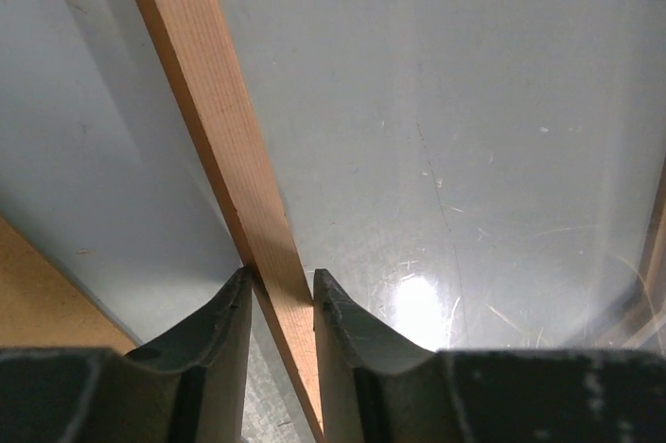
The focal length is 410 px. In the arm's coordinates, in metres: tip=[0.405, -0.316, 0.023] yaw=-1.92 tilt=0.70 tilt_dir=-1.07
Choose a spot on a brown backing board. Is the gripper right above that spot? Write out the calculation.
Brown backing board: pixel (186, 25)
Spot straight below the gripper: (284, 279)
Gap right in the image ≈ -0.030 m
Gap up in the image ≈ 0.083 m
Image right, in the arm's axes = (cos(yaw), sin(yaw)) = (cos(-1.92), sin(-1.92)) = (-0.342, -0.940)
Image up, in the arm's axes = (-sin(yaw), cos(yaw)) = (0.940, -0.342)
Move = gap right × image right + gap up × image up = -0.030 × (-0.342, -0.940) + 0.083 × (0.940, -0.342) = (0.088, 0.000) m
Target = tip + move = (0.405, -0.316) + (0.088, 0.000) = (0.493, -0.316) m
Length of the move = √(0.088² + 0.000²) = 0.088 m
Lined up (within 0.02 m)? 0.088 ≥ 0.02, so no
